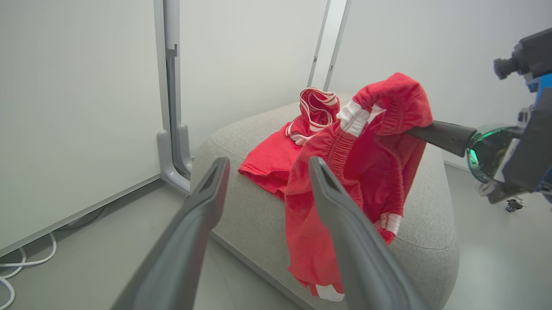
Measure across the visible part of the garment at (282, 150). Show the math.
Real size ≈ 22.6 cm
Endpoints: (259, 186), (322, 90)
Size in pixels = √((322 − 259)² + (186 − 90)²) = 115 px
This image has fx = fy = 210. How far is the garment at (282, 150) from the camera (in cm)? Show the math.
Distance from the camera = focal length × real size ÷ size in pixels = 210 × 22.6 ÷ 115 = 41.3 cm
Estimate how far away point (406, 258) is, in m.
0.297
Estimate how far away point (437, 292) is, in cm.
29.4
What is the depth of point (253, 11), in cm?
81.3
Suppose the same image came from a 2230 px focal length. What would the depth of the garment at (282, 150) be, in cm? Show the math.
Distance from the camera = focal length × real size ÷ size in pixels = 2230 × 22.6 ÷ 115 = 438.2 cm
